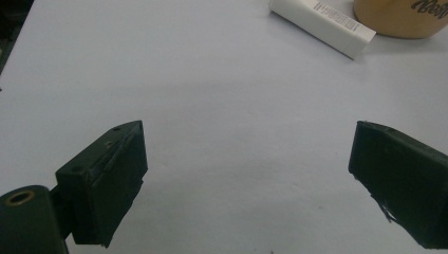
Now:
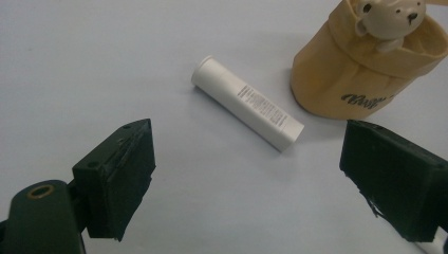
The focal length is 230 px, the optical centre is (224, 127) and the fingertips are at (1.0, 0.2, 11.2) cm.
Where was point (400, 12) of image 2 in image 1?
out of view
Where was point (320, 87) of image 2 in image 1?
[389, 0]
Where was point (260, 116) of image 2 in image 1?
[335, 24]
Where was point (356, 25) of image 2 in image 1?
out of view
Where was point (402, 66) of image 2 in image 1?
out of view
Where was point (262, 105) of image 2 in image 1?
[336, 16]
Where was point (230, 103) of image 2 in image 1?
[306, 18]
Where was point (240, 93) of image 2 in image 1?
[315, 7]
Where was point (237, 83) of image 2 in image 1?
[310, 1]
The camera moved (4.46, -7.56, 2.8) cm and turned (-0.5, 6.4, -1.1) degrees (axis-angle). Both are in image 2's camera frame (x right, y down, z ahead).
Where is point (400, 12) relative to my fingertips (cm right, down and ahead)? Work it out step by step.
Match in image 1: out of view, so can't triangulate
Depth by eye ≈ 12.0 cm
Right of the camera ≈ 9.3 cm
Down from the camera ≈ -6.1 cm
From the fingertips = (right, down, depth) − fingertips = (9.3, -6.1, 12.0) − (1.0, 0.2, 11.2) = (8.3, -6.3, 0.8) cm
Would the fingertips close on that exact spot? no
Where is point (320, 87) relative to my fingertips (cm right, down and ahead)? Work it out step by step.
Match in image 1: (389, 0)
Lens distortion: small
With the camera's turn undone = (389, 0) rotated by (0.5, -6.4, 1.1) degrees = (356, 9)
Shift in y = 9 − 87 = -78 px
Pixels from centre = 9 − 127 = -118 px
Depth = (focal length × move down − pixels from centre × move ahead) ÷ shift = (230 × (-7.56) − (-118) × 2.8) ÷ (-78) = (-1738.8 − (-330.4)) ÷ (-78) = -1408.4 ÷ (-78) = 18.1 cm
Right of the camera = (x − centre x) × depth ÷ focal length = (320 − 224) × 18.1 ÷ 230 = 7.6 cm
Down from the camera = (y − centre y) × depth ÷ focal length = (87 − 127) × 18.1 ÷ 230 = -3.1 cm
From the fingertips = (right, down, depth) − fingertips = (7.6, -3.1, 18.1) − (1.0, 0.2, 11.2) = (6.6, -3.3, 6.9) cm
Would the fingertips close on that exact spot? no
